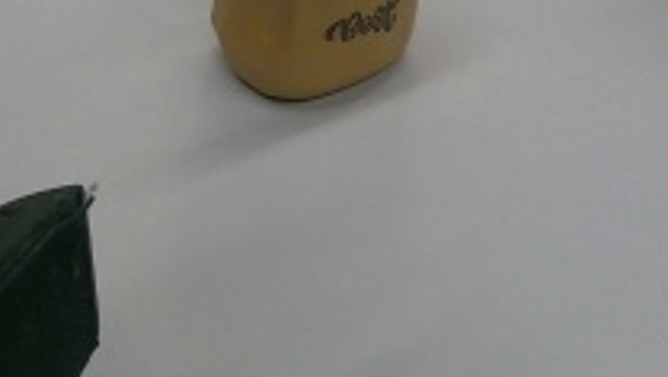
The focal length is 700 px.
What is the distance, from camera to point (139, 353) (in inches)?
7.84

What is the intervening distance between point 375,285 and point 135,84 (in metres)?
0.139

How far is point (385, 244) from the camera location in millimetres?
230

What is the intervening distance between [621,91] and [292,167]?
14.3 cm

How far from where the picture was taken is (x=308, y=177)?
0.251m

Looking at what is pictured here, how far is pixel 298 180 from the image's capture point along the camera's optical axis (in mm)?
250

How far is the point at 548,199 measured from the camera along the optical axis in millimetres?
245

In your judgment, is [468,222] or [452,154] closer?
[468,222]

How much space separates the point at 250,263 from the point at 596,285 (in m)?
0.109

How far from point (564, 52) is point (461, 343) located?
0.529 feet

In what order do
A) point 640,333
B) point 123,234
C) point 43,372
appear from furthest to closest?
1. point 123,234
2. point 640,333
3. point 43,372

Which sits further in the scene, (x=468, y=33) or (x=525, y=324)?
(x=468, y=33)

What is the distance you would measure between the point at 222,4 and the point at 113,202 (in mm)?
89

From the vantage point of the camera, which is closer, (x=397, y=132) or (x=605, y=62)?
(x=397, y=132)

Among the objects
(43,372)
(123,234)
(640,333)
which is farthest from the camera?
(123,234)

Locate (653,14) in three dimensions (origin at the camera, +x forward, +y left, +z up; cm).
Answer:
(33.2, -15.2, 8.3)

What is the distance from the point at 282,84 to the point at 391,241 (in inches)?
3.11

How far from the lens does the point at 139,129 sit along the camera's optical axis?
267mm

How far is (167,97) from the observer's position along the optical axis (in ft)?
0.923

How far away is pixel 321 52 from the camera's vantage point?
260 mm

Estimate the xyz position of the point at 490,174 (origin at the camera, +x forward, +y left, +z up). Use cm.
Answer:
(25.3, -5.7, 0.5)

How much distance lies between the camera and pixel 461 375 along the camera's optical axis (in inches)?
7.73

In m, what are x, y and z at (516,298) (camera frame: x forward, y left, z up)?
(0.215, -0.056, -0.034)
